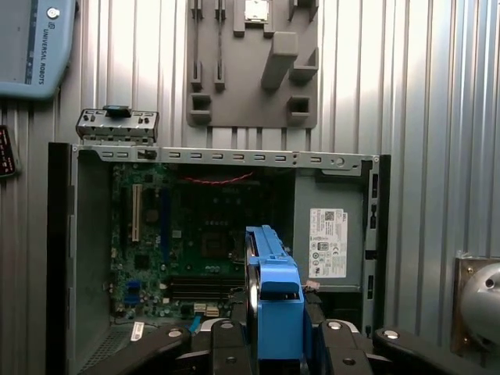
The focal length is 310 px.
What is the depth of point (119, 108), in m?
0.350
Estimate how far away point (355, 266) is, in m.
0.346
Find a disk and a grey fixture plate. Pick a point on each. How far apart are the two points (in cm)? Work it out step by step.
Disk: pixel (275, 305), depth ≈ 13.8 cm
Grey fixture plate: pixel (255, 69), depth ≈ 48.9 cm
Difference in the image plane ≈ 24.3 cm
Depth difference = 48.9 - 13.8 = 35.1 cm
Total distance = √(difference in the image plane² + depth difference²) = √(24.3² + 35.1²) = 42.7 cm
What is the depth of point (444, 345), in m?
0.523
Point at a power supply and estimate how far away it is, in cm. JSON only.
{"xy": [328, 241], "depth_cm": 34.5}
